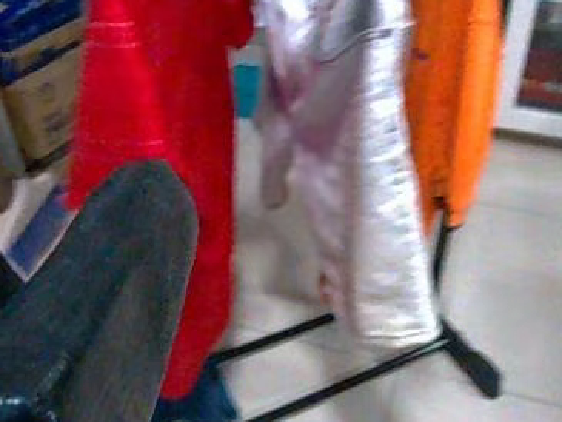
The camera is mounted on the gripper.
Input: Depth reading at the white jacket at (353,108)? [millimeters]
Output: 549
Input: Do you have the orange jacket in sight?
Output: yes
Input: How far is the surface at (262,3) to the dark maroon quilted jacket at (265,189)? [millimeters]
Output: no dark maroon quilted jacket visible
Input: Looking at this photo, what's the depth of the surface at (170,293)? [millimeters]
Output: 92
